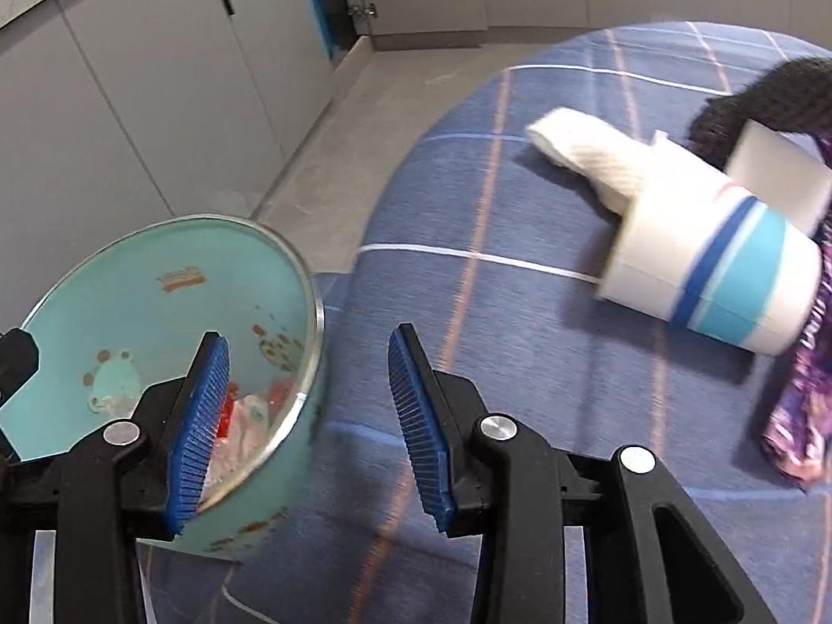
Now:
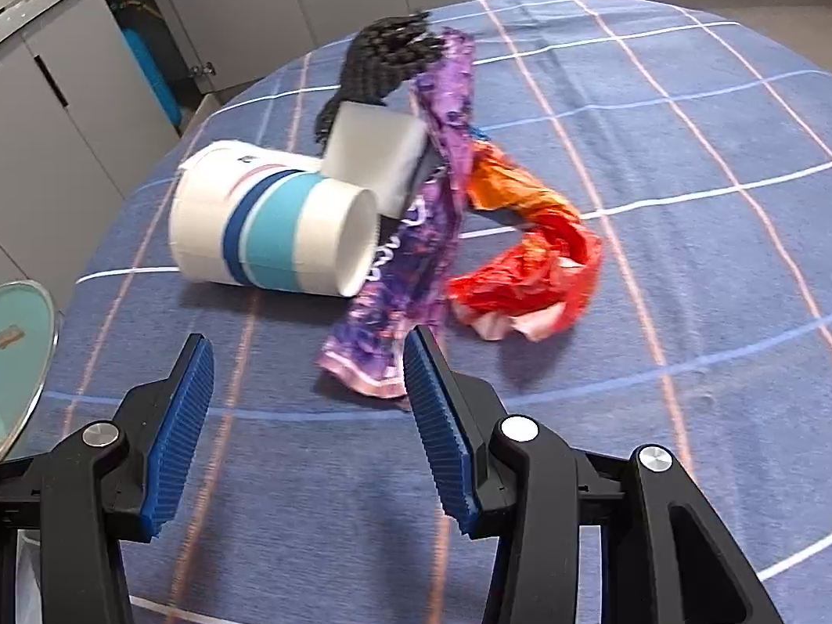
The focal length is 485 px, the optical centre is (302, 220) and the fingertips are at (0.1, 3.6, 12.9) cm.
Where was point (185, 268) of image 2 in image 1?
[613, 283]
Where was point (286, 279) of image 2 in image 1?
[737, 328]
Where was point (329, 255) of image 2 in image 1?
[798, 316]
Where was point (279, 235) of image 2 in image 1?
[758, 280]
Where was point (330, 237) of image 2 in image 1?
[804, 296]
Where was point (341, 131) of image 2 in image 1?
[750, 154]
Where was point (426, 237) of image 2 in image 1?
out of view
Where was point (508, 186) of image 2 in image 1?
out of view
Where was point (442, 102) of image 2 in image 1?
out of view
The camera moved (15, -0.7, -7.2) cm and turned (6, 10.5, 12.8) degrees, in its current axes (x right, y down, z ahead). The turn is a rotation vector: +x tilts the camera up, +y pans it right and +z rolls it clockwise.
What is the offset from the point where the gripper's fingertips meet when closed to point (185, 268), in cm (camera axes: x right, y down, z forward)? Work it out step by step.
In image 1: (613, 283)
Lens distortion: too large to triangulate
Depth by eye: about 24.1 cm
Right of the camera = (x - centre x) * depth / focal length = (185 - 302) * 24.1 / 485 = -5.8 cm
Down from the camera = (y - centre y) * depth / focal length = (268 - 220) * 24.1 / 485 = 2.4 cm
From the fingertips = (right, down, depth) - fingertips = (-5.8, 2.4, 24.1) - (0.1, 3.6, 12.9) = (-5.9, -1.2, 11.2) cm
Between the fingers? no
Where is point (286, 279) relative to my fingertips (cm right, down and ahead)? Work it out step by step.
In image 1: (737, 328)
Lens distortion: too large to triangulate
Depth by eye: about 21.7 cm
Right of the camera = (x - centre x) * depth / focal length = (286 - 302) * 21.7 / 485 = -0.7 cm
Down from the camera = (y - centre y) * depth / focal length = (279 - 220) * 21.7 / 485 = 2.6 cm
From the fingertips = (right, down, depth) - fingertips = (-0.7, 2.6, 21.7) - (0.1, 3.6, 12.9) = (-0.8, -1.0, 8.8) cm
Between the fingers? no
